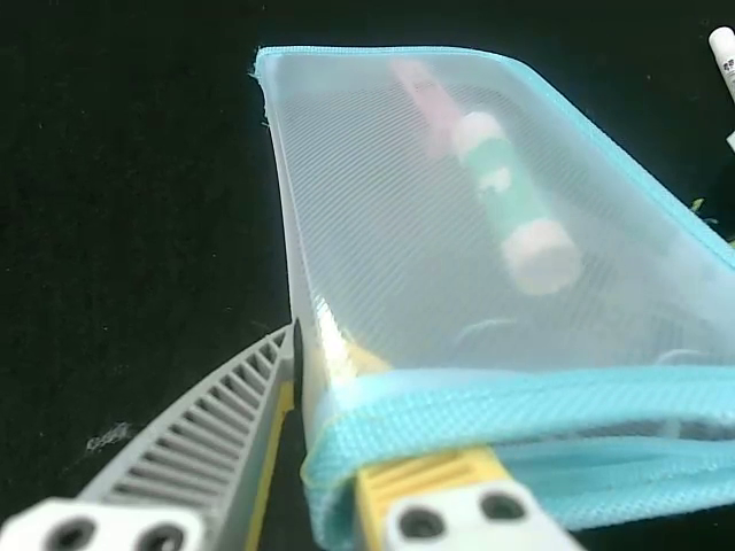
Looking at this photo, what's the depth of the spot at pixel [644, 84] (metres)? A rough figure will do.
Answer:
0.28 metres.
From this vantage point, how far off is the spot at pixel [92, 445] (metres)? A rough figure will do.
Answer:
0.21 metres.
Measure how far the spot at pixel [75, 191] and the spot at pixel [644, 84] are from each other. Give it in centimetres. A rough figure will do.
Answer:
29 centimetres.
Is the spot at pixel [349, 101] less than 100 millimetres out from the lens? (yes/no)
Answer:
No.
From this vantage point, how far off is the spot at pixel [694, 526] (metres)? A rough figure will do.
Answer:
0.21 metres.
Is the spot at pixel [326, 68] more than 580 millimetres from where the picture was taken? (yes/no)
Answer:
No.
